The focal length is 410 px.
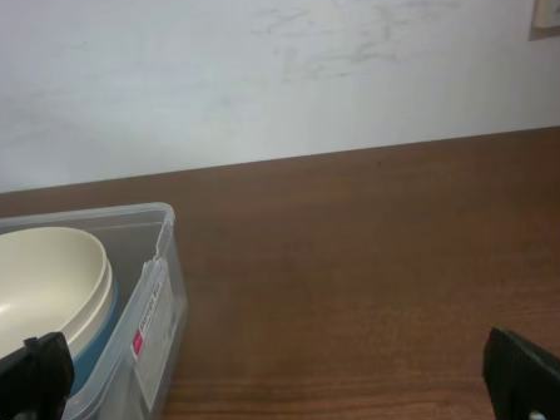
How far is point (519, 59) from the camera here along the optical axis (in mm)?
567

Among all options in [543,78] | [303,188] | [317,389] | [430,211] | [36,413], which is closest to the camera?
[36,413]

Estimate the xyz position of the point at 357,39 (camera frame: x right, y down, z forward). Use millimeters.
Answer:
(105, -231, 550)

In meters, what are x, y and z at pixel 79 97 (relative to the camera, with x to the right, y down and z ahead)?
(-0.293, -0.165, 0.581)

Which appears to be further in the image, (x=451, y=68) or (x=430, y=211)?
(x=451, y=68)

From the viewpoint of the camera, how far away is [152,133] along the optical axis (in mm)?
611

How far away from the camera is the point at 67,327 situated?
23.7 centimetres

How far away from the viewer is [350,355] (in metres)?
0.297

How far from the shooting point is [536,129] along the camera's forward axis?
2.005ft

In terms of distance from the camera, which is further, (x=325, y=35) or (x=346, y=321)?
(x=325, y=35)

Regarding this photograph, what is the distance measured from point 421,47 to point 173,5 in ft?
1.107

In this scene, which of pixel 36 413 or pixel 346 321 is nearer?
pixel 36 413

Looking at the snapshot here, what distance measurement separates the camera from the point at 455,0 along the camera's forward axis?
52.8 centimetres

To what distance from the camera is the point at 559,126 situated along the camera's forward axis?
2.020 ft

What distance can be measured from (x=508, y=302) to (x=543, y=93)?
413 mm

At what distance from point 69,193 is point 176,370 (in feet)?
1.420

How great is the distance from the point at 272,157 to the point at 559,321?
1.409ft

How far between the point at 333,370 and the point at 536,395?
0.224 m

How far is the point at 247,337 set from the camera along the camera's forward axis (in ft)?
1.058

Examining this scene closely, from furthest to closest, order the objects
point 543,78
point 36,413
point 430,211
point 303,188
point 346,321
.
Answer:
point 543,78 > point 303,188 > point 430,211 > point 346,321 > point 36,413

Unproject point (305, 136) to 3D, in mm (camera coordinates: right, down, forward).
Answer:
(37, -112, 618)

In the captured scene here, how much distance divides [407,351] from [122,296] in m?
0.246

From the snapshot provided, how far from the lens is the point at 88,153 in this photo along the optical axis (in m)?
0.626
